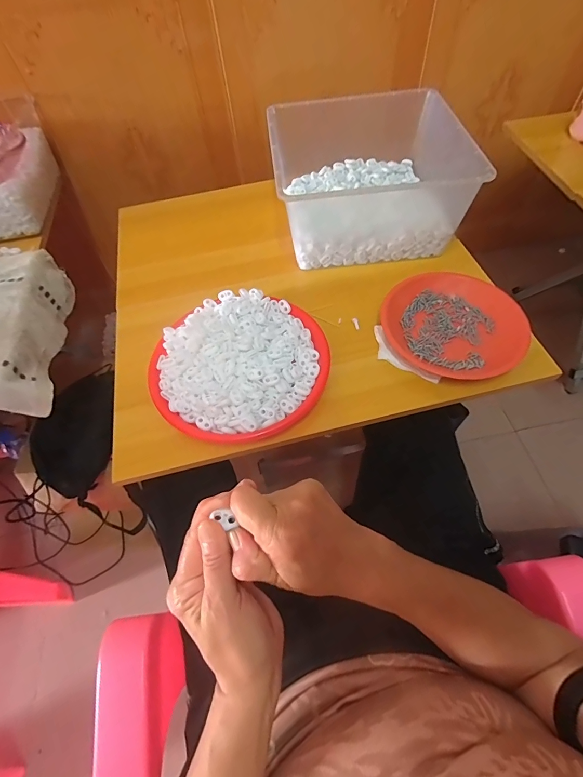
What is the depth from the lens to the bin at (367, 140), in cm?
62.1
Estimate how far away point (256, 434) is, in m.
0.481
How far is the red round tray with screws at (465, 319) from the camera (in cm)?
53.6
